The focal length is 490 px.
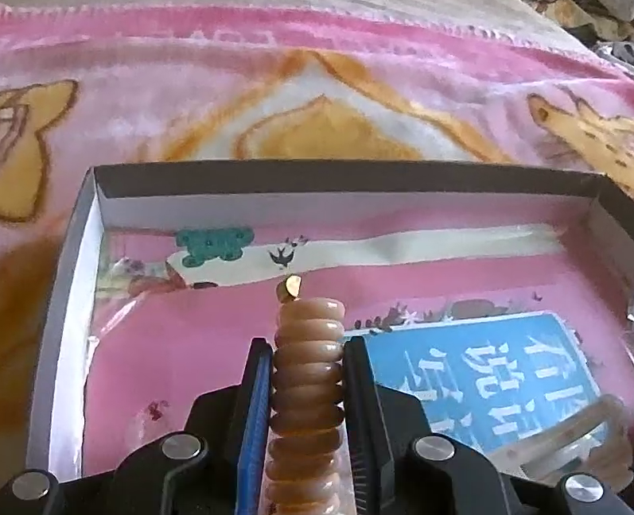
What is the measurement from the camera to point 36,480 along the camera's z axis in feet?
0.206

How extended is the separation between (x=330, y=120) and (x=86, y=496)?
301 mm

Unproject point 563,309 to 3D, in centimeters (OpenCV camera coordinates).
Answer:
(12.7, 2.8, 23.0)

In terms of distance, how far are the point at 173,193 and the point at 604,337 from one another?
22.6 centimetres

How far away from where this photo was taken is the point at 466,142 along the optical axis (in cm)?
34.2

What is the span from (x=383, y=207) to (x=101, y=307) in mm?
145

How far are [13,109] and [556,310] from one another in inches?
14.51

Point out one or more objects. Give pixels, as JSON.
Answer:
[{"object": "peach spiral hair tie", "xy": [305, 367]}]

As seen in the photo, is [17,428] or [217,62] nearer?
[17,428]

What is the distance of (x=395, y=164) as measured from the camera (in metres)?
0.243

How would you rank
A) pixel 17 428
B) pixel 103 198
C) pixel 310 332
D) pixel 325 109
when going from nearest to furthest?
pixel 310 332 → pixel 17 428 → pixel 103 198 → pixel 325 109

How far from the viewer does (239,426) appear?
0.081 meters

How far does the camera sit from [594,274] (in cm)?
25.5

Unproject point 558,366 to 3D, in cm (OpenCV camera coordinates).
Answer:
(10.9, 5.0, 20.0)

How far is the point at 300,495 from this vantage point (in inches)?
3.98

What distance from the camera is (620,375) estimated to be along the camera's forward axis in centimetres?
20.2

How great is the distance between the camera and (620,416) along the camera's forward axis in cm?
15.2

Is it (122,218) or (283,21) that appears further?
(283,21)
